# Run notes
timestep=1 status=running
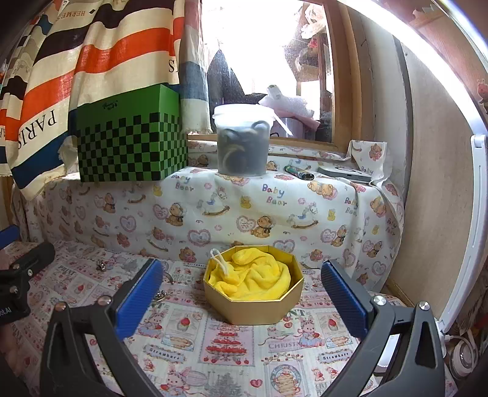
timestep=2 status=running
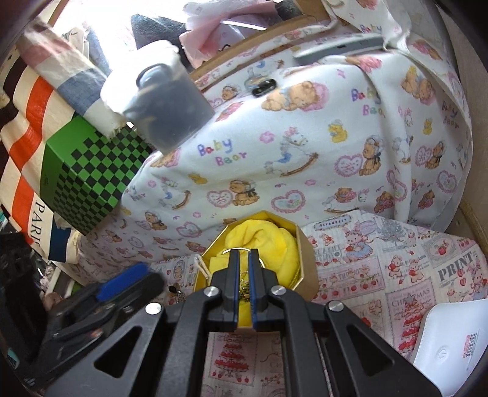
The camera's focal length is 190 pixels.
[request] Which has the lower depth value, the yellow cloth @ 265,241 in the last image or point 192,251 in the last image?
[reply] The yellow cloth @ 265,241 in the last image
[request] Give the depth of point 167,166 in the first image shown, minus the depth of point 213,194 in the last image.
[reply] 60 mm
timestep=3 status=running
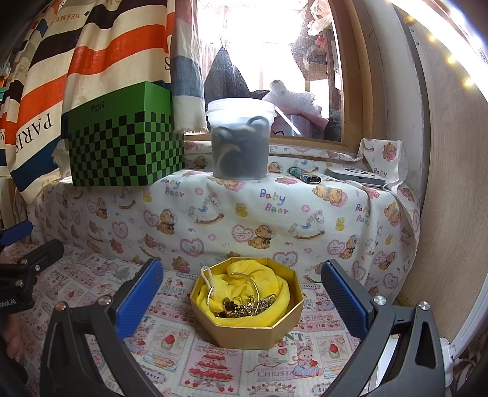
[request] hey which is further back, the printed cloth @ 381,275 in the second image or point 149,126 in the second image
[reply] Point 149,126 in the second image
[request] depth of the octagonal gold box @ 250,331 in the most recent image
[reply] 137 mm
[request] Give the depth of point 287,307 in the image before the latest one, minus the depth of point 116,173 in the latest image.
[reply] -138 mm
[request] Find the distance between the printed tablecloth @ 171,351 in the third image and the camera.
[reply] 136 mm
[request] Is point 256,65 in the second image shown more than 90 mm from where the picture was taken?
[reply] Yes
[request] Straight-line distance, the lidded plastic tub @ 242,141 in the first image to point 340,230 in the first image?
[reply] 208 mm
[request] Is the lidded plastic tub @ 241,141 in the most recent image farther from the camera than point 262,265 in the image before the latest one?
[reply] Yes
